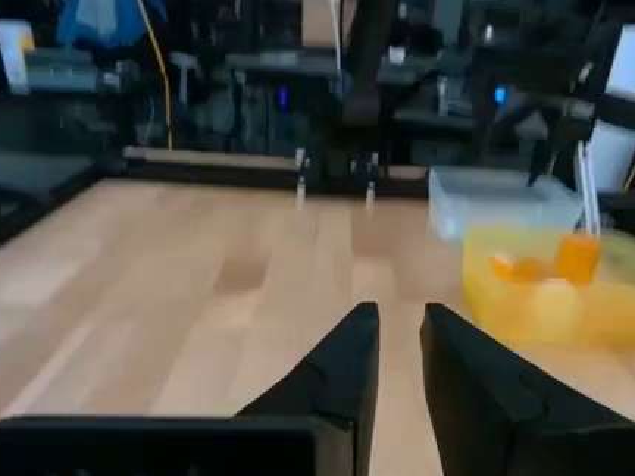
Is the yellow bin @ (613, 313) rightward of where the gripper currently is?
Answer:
Yes.
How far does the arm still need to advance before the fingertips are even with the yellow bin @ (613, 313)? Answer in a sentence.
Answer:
The approach-axis offset between the TCP and the yellow bin @ (613, 313) is 27.6 centimetres.
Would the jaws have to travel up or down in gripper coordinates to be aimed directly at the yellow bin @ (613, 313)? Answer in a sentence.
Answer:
In the gripper frame, pointing straight at the yellow bin @ (613, 313) requires the gripper to move down.
